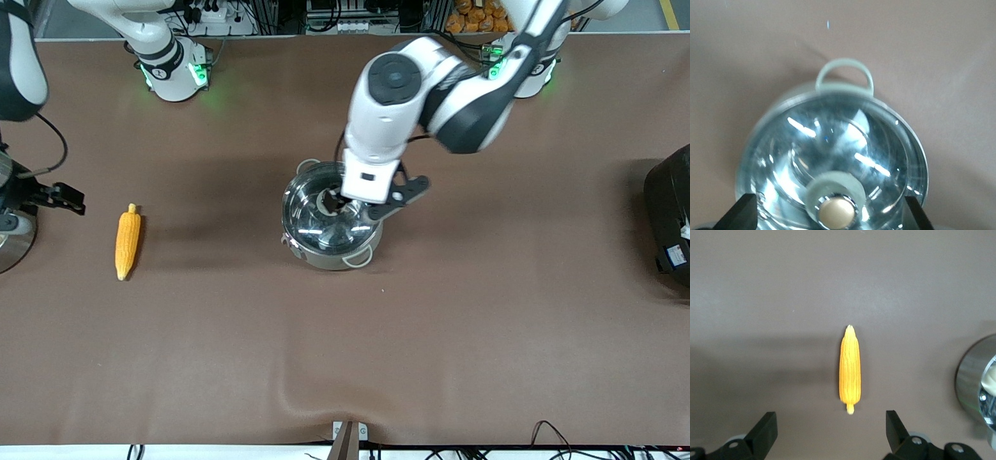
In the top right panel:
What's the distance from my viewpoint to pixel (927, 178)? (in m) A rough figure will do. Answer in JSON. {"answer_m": 0.31}
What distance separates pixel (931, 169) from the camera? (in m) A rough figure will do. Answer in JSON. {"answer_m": 0.47}
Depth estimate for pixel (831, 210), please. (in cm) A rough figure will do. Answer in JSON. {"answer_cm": 25}
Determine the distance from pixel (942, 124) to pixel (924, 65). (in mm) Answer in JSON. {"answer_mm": 113}
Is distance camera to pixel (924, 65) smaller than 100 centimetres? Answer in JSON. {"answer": true}
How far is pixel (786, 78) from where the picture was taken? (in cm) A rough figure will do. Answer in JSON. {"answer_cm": 41}
